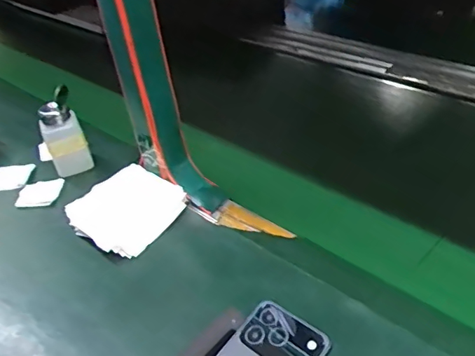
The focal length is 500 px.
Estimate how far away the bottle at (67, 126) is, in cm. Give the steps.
Edges: (56, 87), (86, 171)
Physical span ≈ 12.2 cm
Span in pixels = √((86 − 56)² + (171 − 87)²) = 89 px
Distance from the camera = focal length × physical span ÷ span in pixels = 500 × 12.2 ÷ 89 = 68.5 cm
